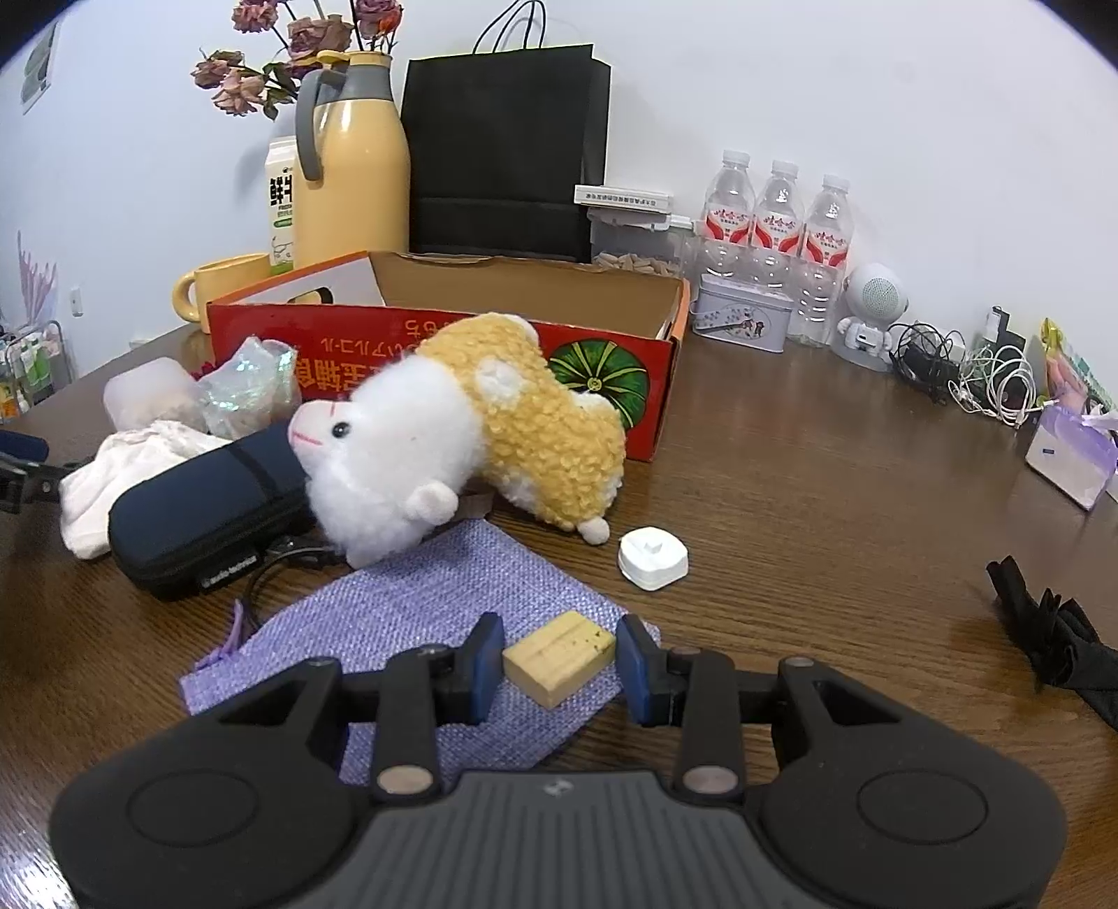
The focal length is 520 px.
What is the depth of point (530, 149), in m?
0.49
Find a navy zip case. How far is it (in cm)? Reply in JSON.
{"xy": [203, 504], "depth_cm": 17.7}
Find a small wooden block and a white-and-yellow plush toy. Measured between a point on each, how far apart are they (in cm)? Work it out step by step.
Small wooden block: at (559, 658), depth ≈ 14.3 cm
White-and-yellow plush toy: at (455, 434), depth ≈ 17.6 cm
Gap in the image plane ≈ 7.7 cm
Depth gap = 17.6 - 14.3 = 3.3 cm
Total distance = sqrt(gap in the image plane^2 + depth gap^2) = sqrt(7.7^2 + 3.3^2) = 8.4 cm
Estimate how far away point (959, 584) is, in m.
0.21
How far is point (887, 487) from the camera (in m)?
0.29
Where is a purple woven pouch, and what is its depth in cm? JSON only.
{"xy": [434, 608], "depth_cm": 17.7}
